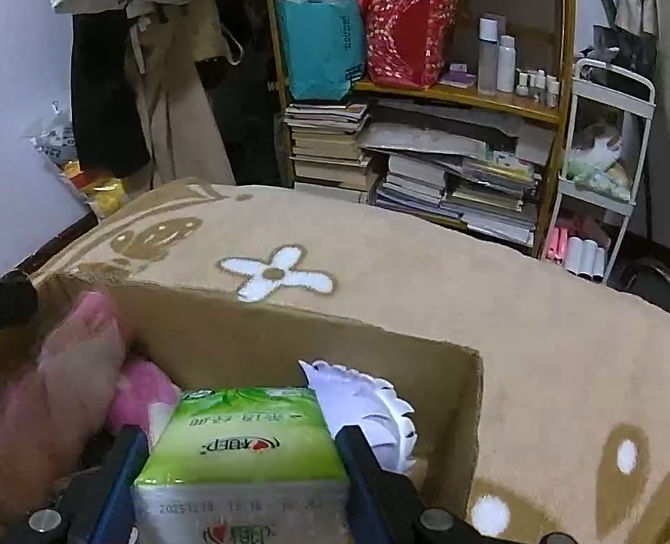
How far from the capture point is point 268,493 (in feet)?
0.304

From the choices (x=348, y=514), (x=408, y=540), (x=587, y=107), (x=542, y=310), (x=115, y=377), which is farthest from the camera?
(x=587, y=107)

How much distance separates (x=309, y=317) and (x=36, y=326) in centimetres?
16.3

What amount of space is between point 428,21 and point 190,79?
1.914 ft

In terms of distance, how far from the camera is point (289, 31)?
89.0 cm

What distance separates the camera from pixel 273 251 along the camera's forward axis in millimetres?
434

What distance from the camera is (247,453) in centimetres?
10.1

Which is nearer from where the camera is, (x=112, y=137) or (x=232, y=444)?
(x=232, y=444)

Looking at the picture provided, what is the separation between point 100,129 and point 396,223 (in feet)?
2.709

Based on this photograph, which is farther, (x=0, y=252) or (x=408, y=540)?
(x=0, y=252)

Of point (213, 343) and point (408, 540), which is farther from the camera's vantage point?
point (213, 343)

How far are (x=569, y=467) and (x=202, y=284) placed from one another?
33.8 cm

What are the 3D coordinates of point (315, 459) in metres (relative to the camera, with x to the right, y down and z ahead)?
(-0.004, 0.047, 0.104)

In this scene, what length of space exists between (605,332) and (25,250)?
1.360m

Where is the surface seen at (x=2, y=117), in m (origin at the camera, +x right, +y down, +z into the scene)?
(-0.843, -0.451, 0.869)

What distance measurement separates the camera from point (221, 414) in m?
0.122

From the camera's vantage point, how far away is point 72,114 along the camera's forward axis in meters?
0.923

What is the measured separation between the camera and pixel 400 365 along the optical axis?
19.5cm

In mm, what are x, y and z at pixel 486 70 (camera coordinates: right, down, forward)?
(381, -479, 933)

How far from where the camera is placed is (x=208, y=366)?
0.793ft

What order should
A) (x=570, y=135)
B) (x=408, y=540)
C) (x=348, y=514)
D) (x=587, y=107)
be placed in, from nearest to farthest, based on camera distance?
(x=408, y=540) → (x=348, y=514) → (x=570, y=135) → (x=587, y=107)

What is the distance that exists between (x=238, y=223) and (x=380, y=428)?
1.149 feet

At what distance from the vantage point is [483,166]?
100.6 centimetres
